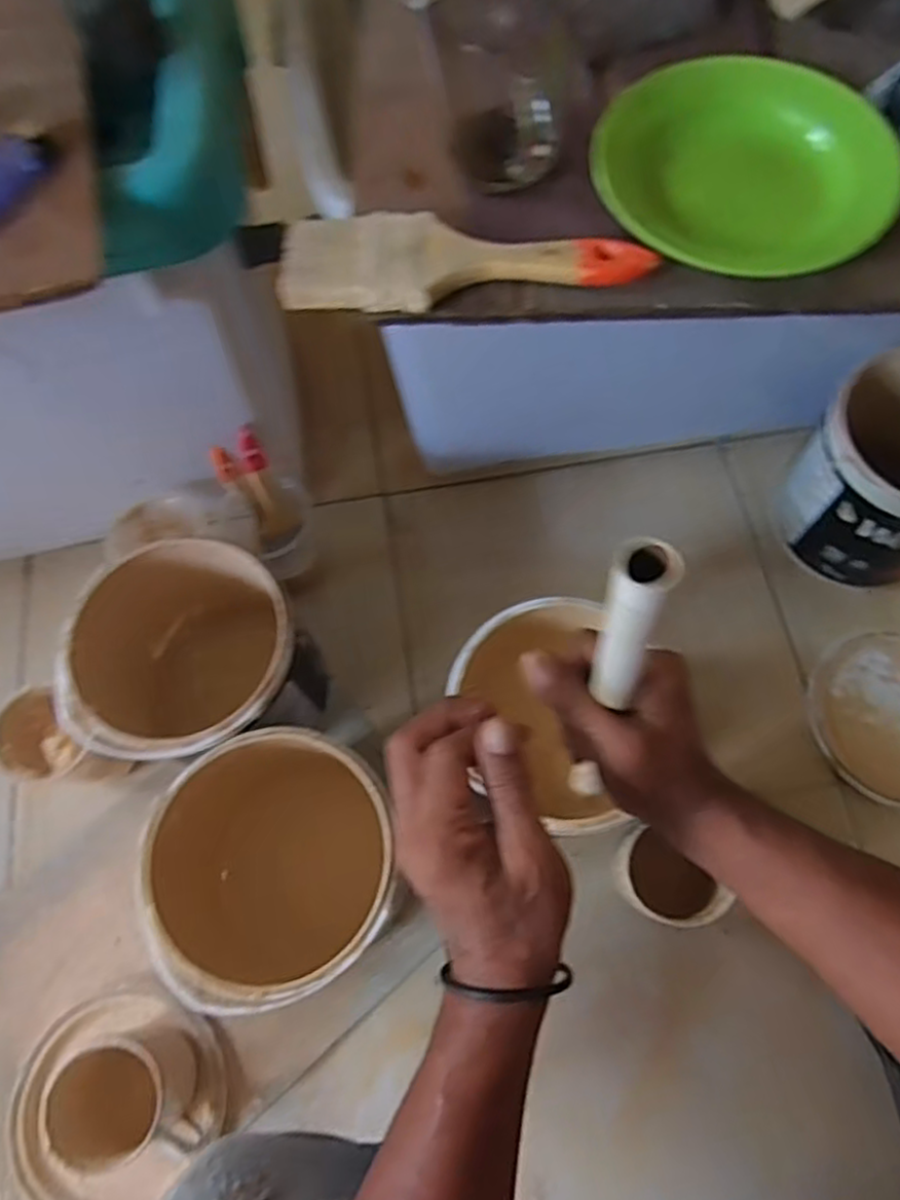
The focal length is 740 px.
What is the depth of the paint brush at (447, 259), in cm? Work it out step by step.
Edges: (280, 263), (661, 263)
Actual span across the line of sight ≈ 21.6 cm
Span in the image = 661 - 280 = 381 px
Depth = focal length · actual span / span in the image = 740 · 21.6 / 381 = 42.0 cm
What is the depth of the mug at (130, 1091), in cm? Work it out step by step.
Edges: (43, 1097), (193, 1097)
Actual span across the line of sight ≈ 11.9 cm
Span in the image = 193 - 43 = 150 px
Depth = focal length · actual span / span in the image = 740 · 11.9 / 150 = 58.7 cm
